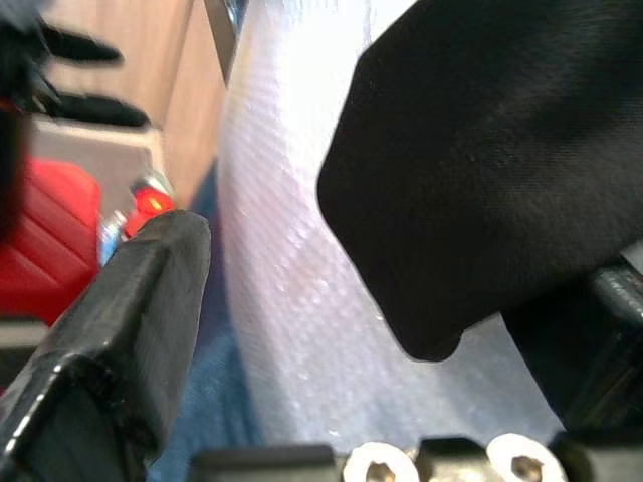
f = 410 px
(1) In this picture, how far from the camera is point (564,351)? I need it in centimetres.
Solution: 6.7 centimetres.
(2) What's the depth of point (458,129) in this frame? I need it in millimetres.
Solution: 72 millimetres.
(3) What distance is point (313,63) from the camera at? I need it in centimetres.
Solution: 22.0 centimetres.
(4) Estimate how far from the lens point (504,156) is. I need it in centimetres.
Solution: 6.7 centimetres.
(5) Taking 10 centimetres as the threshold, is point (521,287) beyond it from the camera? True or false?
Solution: False.
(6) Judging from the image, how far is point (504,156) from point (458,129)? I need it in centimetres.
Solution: 1.0 centimetres.
